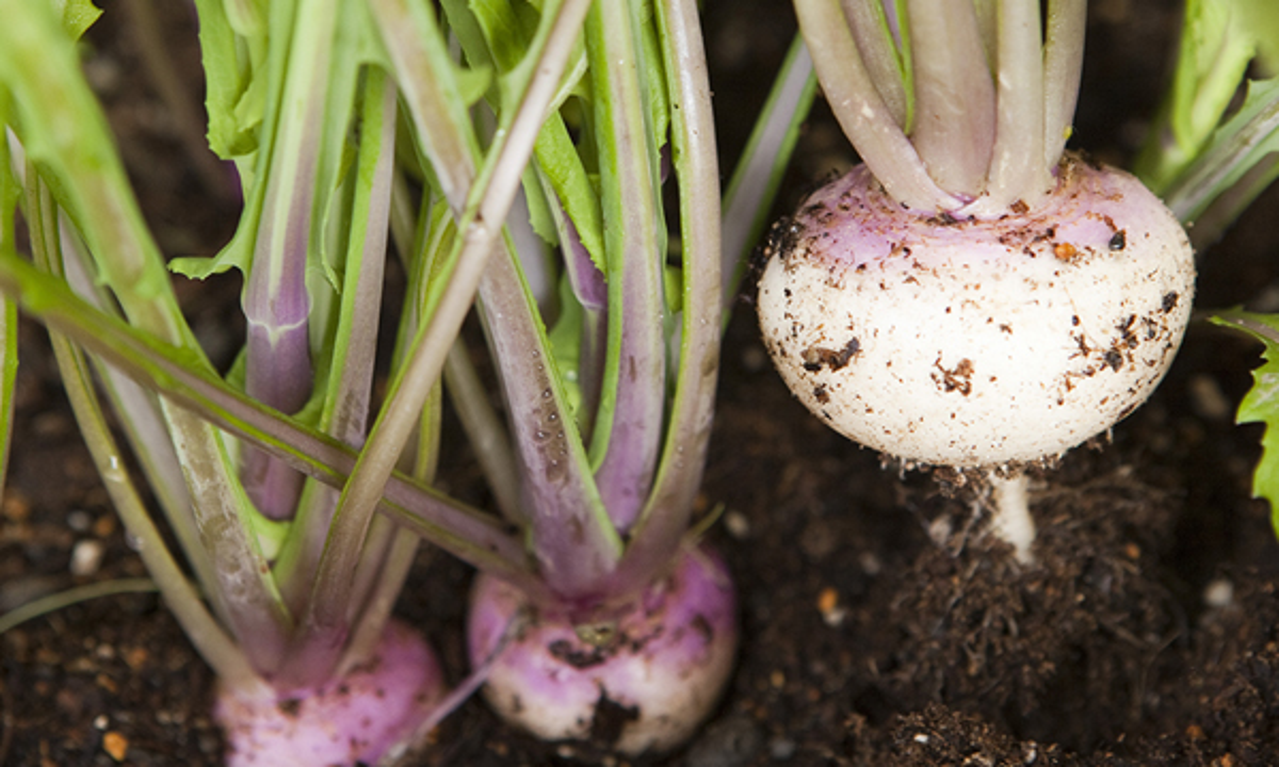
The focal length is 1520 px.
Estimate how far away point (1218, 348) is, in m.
0.31
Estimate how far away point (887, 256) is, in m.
0.24
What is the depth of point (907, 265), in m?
0.23
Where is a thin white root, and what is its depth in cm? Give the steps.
Location: (1013, 514)
Edges: (1002, 478), (1024, 563)
Size in pixels = sqrt((1024 - 1002)^2 + (563 - 478)^2) = 88 px
Physical size: about 1.6 cm
Distance = focal length * physical size / size in pixels = 1520 * 1.6 / 88 = 27.6 cm
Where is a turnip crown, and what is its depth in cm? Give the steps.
Location: (977, 316)
Edges: (764, 333), (1190, 303)
Size in pixels = sqrt((1190 - 764)^2 + (333 - 303)^2) = 427 px
Physical size: about 6.6 cm
Distance = focal length * physical size / size in pixels = 1520 * 6.6 / 427 = 23.5 cm
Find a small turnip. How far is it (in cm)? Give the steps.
Location: (612, 661)
Edges: (472, 661), (736, 644)
Size in pixels = sqrt((736 - 472)^2 + (661 - 644)^2) = 265 px
Physical size: about 5.0 cm
Distance = focal length * physical size / size in pixels = 1520 * 5.0 / 265 = 28.7 cm
